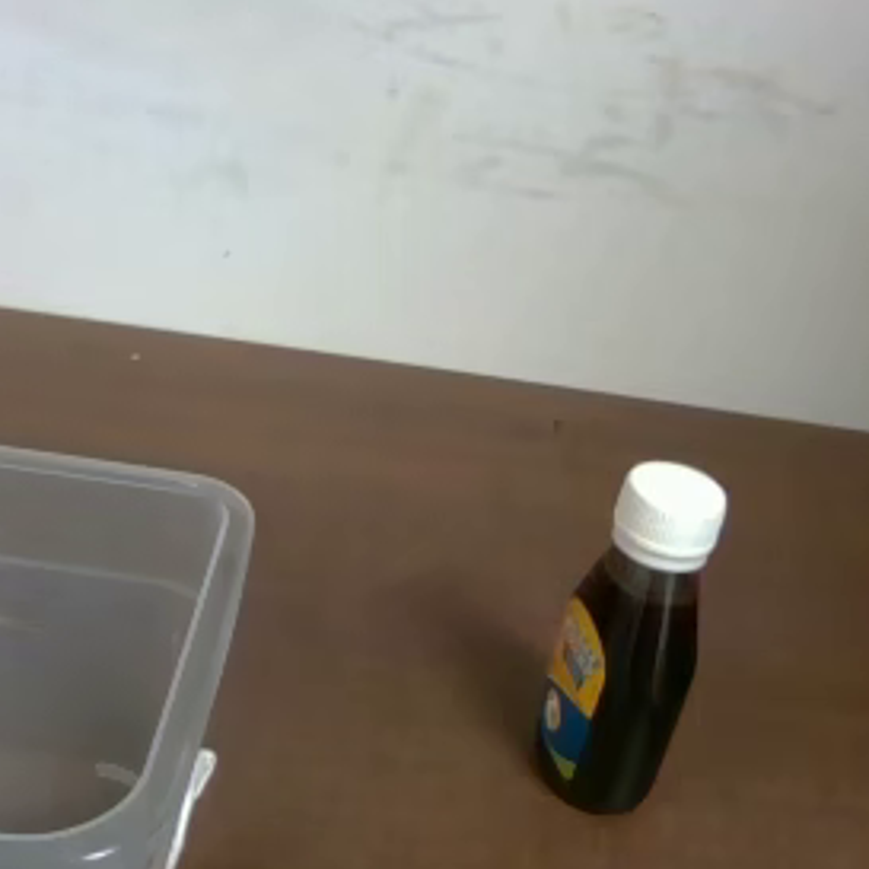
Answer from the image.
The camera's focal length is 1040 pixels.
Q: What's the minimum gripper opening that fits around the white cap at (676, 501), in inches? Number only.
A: 1.2
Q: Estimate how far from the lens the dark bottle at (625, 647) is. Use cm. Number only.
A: 30.8
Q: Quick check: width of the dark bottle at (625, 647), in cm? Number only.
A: 4.0
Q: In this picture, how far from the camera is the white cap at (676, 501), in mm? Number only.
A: 294
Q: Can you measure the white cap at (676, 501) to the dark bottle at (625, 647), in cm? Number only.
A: 4.8
